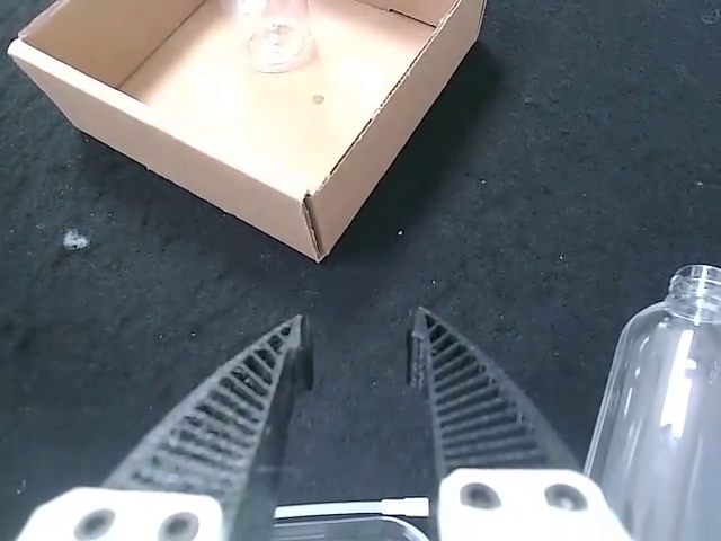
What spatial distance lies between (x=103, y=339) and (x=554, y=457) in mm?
193

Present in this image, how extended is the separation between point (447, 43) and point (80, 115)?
17.5 centimetres

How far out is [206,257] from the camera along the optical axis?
233 millimetres

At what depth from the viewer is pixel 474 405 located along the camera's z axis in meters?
0.099

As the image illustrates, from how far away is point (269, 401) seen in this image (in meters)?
0.103

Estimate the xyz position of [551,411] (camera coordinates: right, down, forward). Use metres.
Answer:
(0.074, 0.055, 0.193)

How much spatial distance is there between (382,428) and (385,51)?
0.627ft

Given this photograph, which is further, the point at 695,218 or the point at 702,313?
the point at 695,218

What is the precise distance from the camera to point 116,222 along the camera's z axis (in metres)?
0.242

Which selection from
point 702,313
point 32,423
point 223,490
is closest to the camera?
point 223,490

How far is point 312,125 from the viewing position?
10.00 inches

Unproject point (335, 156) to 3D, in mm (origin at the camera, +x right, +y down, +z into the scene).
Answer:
(-9, -52, 242)

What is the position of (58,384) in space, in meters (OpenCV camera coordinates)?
(-0.123, 0.050, 0.212)

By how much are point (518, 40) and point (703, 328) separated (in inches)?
7.01

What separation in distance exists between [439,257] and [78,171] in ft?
0.598

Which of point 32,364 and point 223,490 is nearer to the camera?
point 223,490

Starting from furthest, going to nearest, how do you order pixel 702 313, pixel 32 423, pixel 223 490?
pixel 32 423 > pixel 702 313 > pixel 223 490

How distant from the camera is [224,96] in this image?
266mm

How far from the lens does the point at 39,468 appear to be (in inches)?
7.80

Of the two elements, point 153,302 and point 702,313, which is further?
point 153,302

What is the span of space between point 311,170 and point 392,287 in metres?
0.068

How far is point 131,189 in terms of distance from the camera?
249 mm

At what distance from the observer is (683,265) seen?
0.212 m
